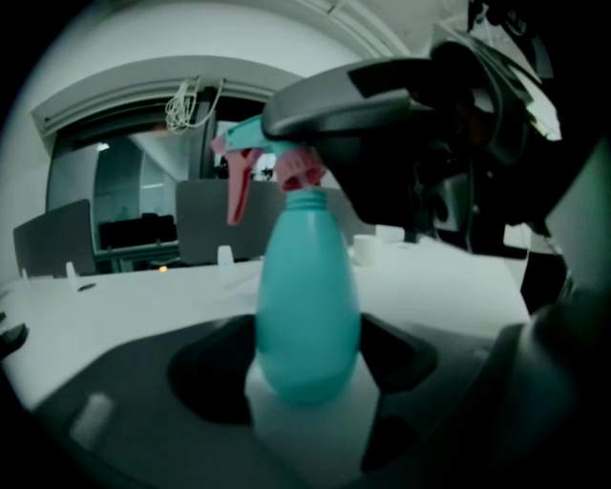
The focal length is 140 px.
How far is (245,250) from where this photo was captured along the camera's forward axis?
1.362 feet

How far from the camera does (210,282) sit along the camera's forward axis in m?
0.28

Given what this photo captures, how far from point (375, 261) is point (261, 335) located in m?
0.39

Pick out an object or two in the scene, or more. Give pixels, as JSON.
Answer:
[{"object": "pink trigger", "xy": [237, 186]}]

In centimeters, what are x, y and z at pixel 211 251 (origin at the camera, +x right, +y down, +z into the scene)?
(-27.5, 1.9, 37.0)

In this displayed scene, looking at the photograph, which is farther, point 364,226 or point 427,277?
point 364,226

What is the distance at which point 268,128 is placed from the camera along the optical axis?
0.07 meters

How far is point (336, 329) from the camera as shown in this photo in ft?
0.20

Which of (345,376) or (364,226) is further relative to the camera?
(364,226)

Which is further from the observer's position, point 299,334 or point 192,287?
point 192,287

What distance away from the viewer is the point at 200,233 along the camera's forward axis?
348 millimetres

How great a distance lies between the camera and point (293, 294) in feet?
0.21

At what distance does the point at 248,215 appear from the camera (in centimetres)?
40.3

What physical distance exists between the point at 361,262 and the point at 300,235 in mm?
354

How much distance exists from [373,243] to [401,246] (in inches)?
16.60

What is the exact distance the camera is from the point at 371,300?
0.718 ft

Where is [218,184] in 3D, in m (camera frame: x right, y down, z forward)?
(-0.249, -0.170, 0.350)
